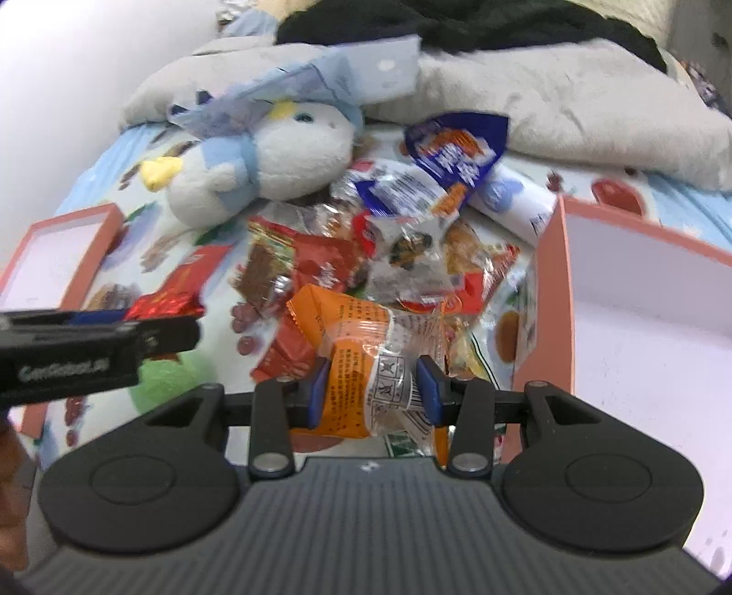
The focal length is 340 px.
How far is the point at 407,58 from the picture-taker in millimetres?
306

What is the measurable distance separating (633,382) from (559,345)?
0.169m

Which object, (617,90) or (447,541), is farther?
(617,90)

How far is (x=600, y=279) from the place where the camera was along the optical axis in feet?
0.853

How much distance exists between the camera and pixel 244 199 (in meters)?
0.350

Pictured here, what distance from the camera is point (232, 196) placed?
1.094 feet

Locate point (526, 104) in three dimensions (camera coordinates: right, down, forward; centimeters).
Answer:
(22.0, -25.4, 39.7)

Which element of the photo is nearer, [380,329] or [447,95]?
[380,329]

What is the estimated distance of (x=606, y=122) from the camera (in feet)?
1.159

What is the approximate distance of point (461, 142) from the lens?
0.310m

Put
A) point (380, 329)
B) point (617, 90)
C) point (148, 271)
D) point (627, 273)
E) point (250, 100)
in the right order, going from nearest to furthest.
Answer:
point (380, 329), point (627, 273), point (250, 100), point (148, 271), point (617, 90)

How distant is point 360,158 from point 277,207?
157mm

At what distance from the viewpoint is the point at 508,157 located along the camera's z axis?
414 millimetres

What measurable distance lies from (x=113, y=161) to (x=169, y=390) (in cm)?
56.8

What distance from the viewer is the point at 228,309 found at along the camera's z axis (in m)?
0.316

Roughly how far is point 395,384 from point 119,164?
70.3 centimetres

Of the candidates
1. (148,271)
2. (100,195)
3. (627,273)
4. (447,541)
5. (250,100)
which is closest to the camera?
(447,541)

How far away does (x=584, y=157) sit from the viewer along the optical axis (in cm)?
38.1

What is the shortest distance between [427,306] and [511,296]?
8.5 cm

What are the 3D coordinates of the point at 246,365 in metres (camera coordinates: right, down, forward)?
(-0.111, 0.072, 0.281)

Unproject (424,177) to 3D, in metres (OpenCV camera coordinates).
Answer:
(0.052, -0.104, 0.320)

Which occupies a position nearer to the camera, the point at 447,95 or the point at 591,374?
the point at 591,374

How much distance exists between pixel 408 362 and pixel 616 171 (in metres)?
0.482
